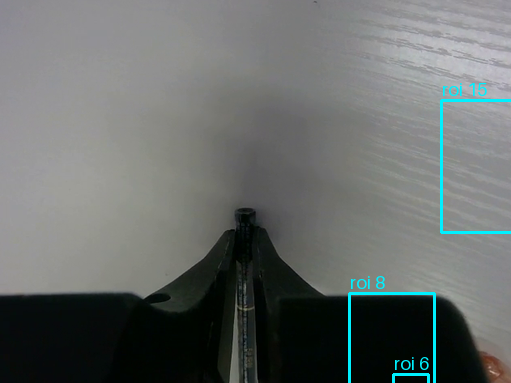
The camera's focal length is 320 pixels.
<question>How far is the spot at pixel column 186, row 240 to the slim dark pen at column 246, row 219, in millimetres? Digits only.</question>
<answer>38</answer>
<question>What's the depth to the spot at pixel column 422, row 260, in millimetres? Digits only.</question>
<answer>134</answer>
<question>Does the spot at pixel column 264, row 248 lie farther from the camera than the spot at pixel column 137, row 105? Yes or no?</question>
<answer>No</answer>
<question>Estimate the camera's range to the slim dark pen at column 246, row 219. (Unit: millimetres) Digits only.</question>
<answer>144</answer>
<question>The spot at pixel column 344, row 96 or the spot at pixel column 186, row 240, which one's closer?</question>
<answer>spot at pixel column 344, row 96</answer>
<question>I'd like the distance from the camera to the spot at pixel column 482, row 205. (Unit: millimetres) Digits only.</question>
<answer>123</answer>
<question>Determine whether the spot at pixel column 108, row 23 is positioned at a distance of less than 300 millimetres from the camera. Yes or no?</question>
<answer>Yes</answer>
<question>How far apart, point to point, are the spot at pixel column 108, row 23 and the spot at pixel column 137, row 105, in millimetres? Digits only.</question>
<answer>38</answer>
